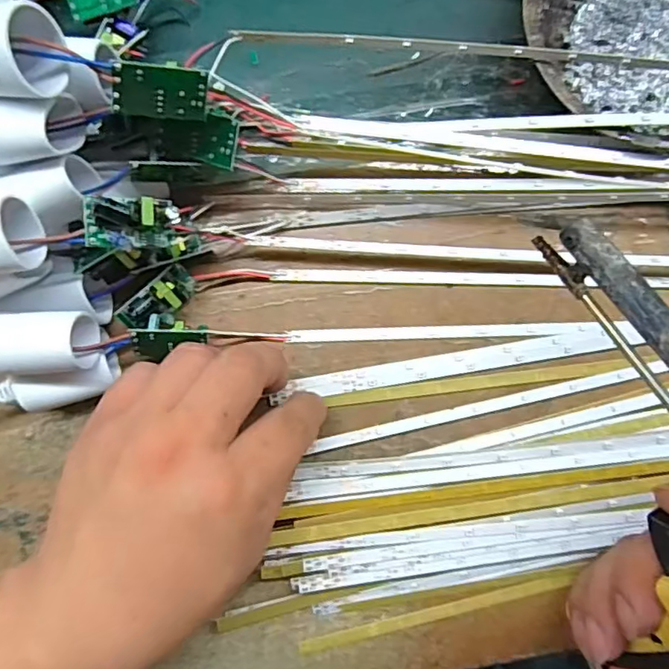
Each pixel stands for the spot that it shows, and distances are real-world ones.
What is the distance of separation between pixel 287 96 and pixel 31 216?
0.144m

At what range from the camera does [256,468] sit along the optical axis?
20.9 cm

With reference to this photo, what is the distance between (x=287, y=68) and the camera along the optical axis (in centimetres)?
30.2

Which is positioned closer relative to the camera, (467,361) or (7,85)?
(7,85)

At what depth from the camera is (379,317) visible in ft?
0.951

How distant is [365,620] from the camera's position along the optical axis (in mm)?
279

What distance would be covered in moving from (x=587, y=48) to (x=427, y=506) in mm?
248

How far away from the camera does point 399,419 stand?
285mm

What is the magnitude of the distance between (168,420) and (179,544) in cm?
4.3

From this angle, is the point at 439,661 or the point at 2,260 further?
the point at 439,661

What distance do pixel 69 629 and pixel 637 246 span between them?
12.08 inches

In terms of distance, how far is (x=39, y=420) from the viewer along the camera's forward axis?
11.27 inches

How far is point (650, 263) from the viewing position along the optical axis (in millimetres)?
281

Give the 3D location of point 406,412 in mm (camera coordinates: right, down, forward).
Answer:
(37, 40, 287)

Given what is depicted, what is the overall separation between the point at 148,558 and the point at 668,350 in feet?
0.620

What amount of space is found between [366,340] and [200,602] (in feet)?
0.466

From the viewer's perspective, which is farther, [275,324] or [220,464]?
[275,324]

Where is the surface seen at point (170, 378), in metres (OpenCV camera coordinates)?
(-0.064, 0.017, 0.222)

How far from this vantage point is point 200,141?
0.820ft

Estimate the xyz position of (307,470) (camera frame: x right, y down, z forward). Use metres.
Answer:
(-0.013, 0.066, 0.276)

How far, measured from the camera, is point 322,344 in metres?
0.290
